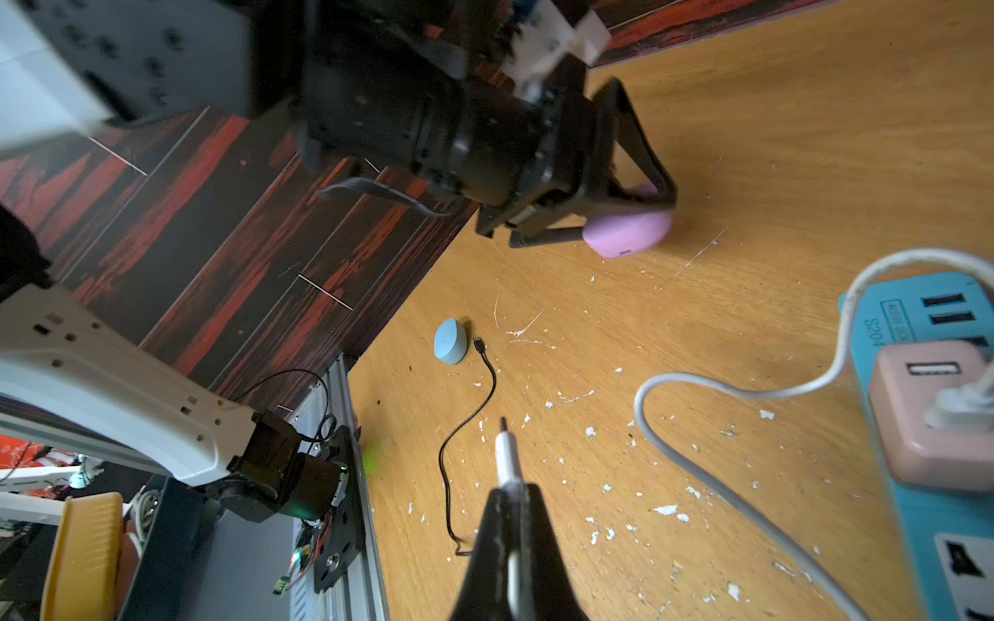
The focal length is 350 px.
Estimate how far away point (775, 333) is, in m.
0.230
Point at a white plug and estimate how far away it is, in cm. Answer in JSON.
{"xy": [508, 452], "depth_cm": 10.2}
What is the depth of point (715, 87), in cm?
40.4
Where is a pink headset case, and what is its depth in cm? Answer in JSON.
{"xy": [629, 233], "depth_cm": 23.2}
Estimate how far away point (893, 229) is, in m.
0.218
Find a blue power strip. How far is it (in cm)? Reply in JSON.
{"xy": [914, 317], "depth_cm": 16.8}
